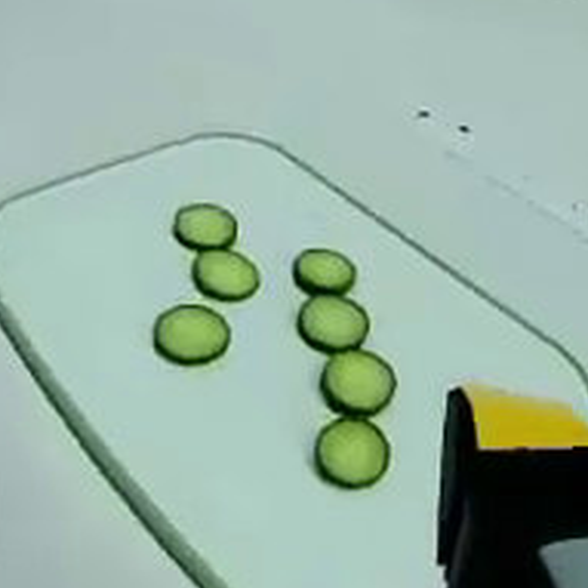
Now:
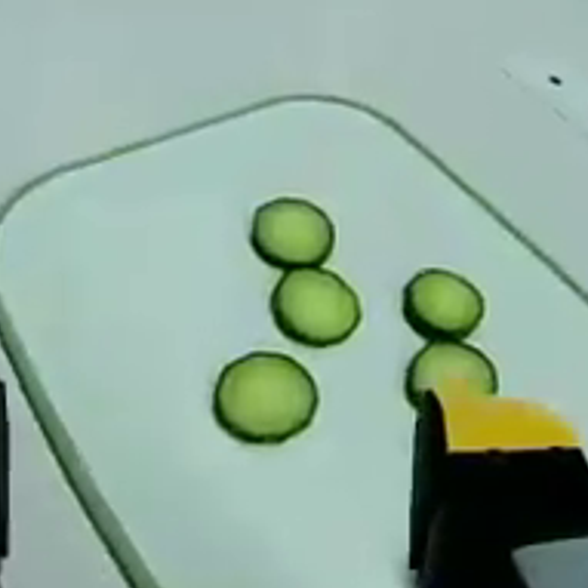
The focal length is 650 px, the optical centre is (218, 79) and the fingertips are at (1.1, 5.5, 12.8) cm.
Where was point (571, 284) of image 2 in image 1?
[432, 260]
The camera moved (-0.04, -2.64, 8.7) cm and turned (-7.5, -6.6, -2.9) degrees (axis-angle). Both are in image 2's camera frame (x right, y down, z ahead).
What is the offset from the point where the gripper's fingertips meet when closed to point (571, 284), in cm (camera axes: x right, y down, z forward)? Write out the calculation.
In image 1: (432, 260)
Lens distortion: too large to triangulate
Depth ≈ 24.1 cm
Right of the camera ≈ 15.2 cm
Down from the camera ≈ 8.9 cm
From the fingertips = (right, down, depth) - fingertips = (15.2, 8.9, 24.1) - (1.1, 5.5, 12.8) = (14.1, 3.4, 11.3) cm
If I closed now, would that point be between the fingertips? no
